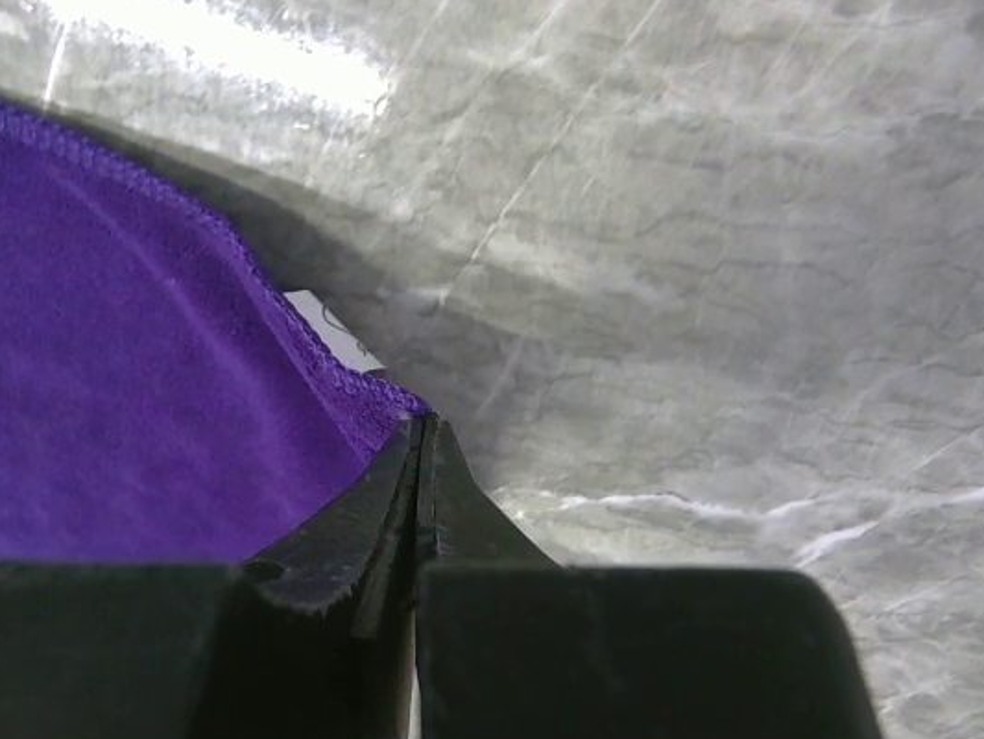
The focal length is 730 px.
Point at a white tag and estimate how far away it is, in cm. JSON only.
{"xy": [344, 344], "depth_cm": 17.1}
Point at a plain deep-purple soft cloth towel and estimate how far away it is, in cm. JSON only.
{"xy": [85, 381], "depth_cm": 21.4}
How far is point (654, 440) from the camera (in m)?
0.180
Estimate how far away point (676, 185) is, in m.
0.141
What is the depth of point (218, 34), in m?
0.144
